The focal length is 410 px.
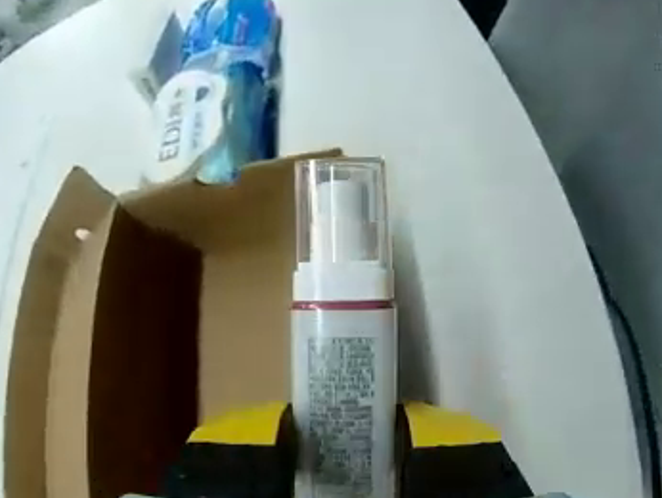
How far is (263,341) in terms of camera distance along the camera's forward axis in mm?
270

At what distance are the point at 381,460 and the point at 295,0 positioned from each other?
0.520 metres

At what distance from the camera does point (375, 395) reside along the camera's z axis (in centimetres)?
10.0

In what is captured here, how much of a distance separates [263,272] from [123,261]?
101mm

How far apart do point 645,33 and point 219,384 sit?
15.62 inches

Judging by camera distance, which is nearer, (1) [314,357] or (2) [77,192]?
(1) [314,357]

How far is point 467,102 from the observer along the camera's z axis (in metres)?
0.328

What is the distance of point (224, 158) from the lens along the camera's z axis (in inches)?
10.82

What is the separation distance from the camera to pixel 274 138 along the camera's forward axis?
1.146ft

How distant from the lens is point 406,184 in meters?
0.304

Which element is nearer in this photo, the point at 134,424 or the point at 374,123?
the point at 134,424

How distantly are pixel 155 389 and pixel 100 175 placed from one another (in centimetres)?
26.3

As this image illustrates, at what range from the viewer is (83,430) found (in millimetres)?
176

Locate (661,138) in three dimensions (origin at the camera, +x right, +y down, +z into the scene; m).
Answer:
(0.226, -0.072, 0.202)

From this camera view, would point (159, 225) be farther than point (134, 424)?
Yes

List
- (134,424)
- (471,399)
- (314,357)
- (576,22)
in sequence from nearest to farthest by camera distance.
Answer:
(314,357), (134,424), (471,399), (576,22)

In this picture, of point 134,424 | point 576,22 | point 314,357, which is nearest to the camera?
point 314,357

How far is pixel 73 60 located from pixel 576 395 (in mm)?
797

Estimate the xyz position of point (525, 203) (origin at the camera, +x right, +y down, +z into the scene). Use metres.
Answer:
(0.145, -0.033, 0.278)

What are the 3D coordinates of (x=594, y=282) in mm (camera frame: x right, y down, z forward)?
(186, 26, 243)

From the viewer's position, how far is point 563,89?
0.285m

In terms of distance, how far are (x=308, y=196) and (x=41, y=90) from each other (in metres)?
0.683

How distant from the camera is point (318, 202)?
0.369 feet
